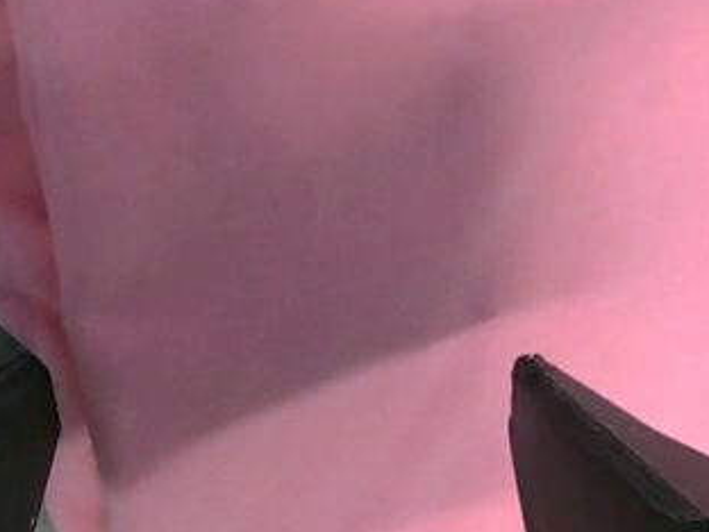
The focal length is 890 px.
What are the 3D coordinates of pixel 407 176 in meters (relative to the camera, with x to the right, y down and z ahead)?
(0.008, -0.014, 0.140)

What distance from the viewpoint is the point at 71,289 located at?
122 mm

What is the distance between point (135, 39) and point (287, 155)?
28mm

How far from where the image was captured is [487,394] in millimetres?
176

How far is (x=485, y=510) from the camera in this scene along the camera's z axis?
0.195 meters

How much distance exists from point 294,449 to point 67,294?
5.4 cm

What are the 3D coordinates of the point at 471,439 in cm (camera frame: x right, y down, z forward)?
(2.3, 3.5, 18.1)

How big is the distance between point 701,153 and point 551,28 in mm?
50

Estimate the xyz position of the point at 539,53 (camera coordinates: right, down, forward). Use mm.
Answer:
(29, -33, 141)

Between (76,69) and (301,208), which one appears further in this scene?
(301,208)

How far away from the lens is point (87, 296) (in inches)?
4.84

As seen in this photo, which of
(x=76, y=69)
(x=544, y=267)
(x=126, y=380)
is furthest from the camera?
(x=544, y=267)

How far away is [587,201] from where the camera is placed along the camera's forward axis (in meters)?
0.163

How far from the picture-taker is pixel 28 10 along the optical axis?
102 millimetres

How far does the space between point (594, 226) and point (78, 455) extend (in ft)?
0.331

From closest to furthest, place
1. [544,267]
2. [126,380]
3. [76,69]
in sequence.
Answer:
1. [76,69]
2. [126,380]
3. [544,267]

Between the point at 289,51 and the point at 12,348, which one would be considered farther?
the point at 12,348

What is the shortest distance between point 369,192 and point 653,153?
60 millimetres

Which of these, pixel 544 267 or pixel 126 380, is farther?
pixel 544 267

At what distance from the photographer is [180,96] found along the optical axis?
11.6 centimetres

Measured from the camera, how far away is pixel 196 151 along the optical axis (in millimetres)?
120

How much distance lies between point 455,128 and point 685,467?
0.064m

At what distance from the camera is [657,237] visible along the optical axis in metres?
0.178
